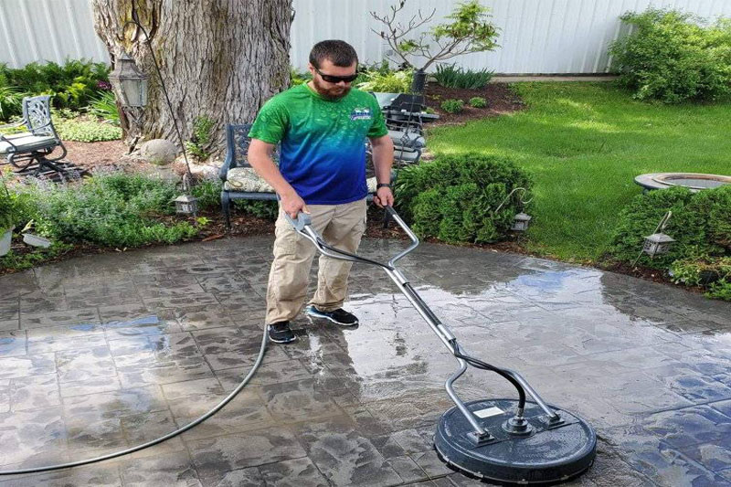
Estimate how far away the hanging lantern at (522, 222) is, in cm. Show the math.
Edges: (524, 212), (517, 232)
Real size ≈ 18.7 cm
Apparent size = sqrt((524 - 517)^2 + (232 - 212)^2) = 21 px
Focal length ≈ 620 px
Distance from the camera = focal length * real size / apparent size = 620 * 18.7 / 21 = 552.1 cm
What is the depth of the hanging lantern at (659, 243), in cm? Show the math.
Edges: (642, 248), (675, 240)
Real size ≈ 26.4 cm
Apparent size = sqrt((675 - 642)^2 + (248 - 240)^2) = 34 px
Distance from the camera = focal length * real size / apparent size = 620 * 26.4 / 34 = 481.4 cm
